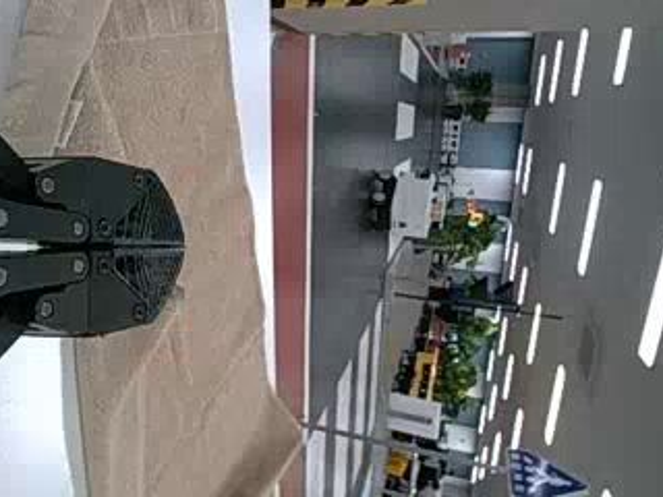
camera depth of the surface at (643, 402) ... 3.7 m
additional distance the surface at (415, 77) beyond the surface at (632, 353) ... 3.5 m
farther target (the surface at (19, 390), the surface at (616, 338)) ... The surface at (616, 338)
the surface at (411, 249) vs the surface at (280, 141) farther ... The surface at (411, 249)
